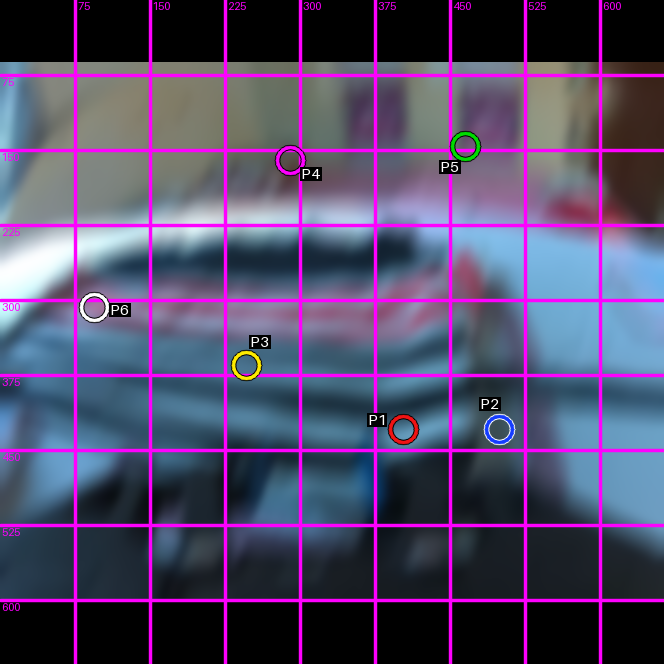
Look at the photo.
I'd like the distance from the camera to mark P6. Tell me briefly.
Around 32.7 centimetres.
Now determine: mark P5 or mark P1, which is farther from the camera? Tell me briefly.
Mark P5 lies farther out.
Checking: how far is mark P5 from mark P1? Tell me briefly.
That's roughly 254.1 centimetres.
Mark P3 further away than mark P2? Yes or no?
yes
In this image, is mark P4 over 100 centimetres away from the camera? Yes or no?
yes
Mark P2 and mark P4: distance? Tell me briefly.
My estimate is 196.3 centimetres.
